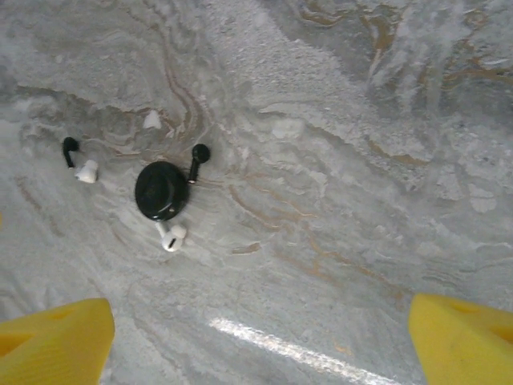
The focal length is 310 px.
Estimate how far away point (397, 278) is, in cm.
18.4
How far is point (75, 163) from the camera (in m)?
0.33
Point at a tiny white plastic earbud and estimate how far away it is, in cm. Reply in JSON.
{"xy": [88, 174], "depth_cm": 30.3}
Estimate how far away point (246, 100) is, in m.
0.24
